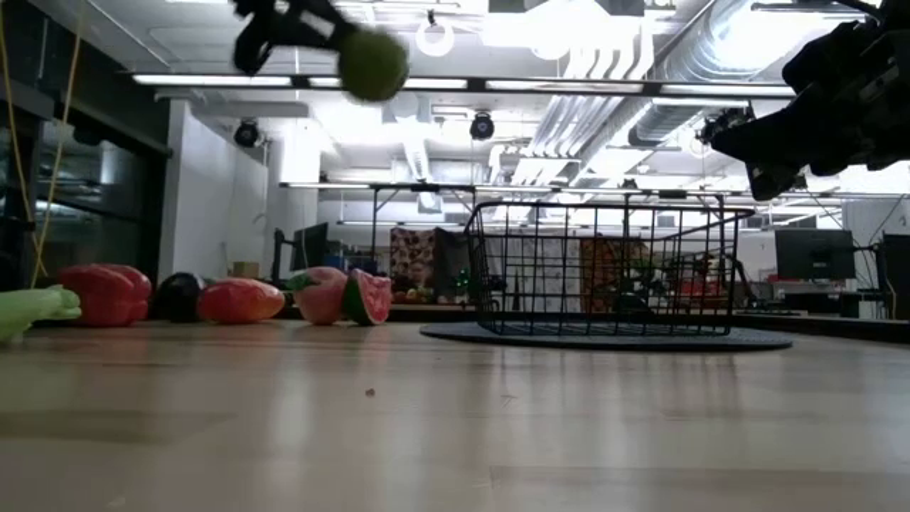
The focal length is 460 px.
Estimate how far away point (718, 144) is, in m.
0.393
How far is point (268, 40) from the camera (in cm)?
47.9
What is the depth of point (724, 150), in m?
0.395
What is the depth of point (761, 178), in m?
0.474
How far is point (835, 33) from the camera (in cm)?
38.1
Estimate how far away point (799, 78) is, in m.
0.416
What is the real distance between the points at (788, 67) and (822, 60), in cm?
3.6
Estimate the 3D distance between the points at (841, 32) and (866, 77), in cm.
4.3
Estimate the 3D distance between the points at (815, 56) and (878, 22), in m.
0.042
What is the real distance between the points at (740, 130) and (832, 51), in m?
0.095
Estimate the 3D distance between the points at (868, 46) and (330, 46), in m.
0.454
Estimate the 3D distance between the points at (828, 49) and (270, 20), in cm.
50.7
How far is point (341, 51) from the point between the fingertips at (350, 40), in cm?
1.5
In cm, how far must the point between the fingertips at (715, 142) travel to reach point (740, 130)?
2.0
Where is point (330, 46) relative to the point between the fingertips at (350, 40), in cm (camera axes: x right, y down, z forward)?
-2.0, 0.8, -0.4
